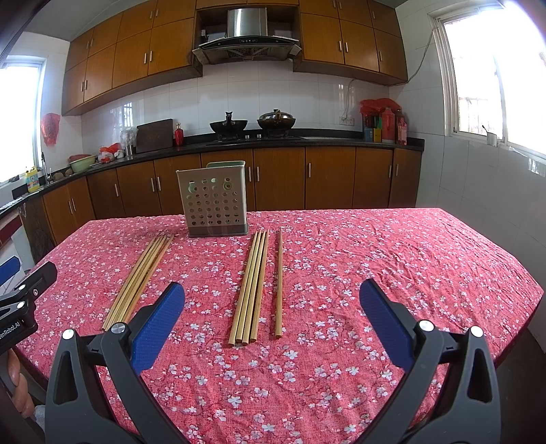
From where the picture was taken, the surface at <290, 97> is about 1.76 meters away.
Looking through the camera, the surface at <275, 400> is about 0.13 meters away.
Given the surface at <316, 355> and the surface at <275, 119>, the farther one from the lens is the surface at <275, 119>.
The camera sees the surface at <189, 94> at a depth of 1.64 meters.
The direct distance between the surface at <217, 387> and the surface at <189, 94> works out to 2.17 meters.
Between the surface at <381, 82> and the surface at <217, 387>, the one lying at greater depth is the surface at <381, 82>.
The 3D distance between the surface at <275, 400> and the surface at <316, 355> comes to 0.06 meters.
distance from the surface at <275, 119> to the surface at <381, 82> is roughly 1.33 meters
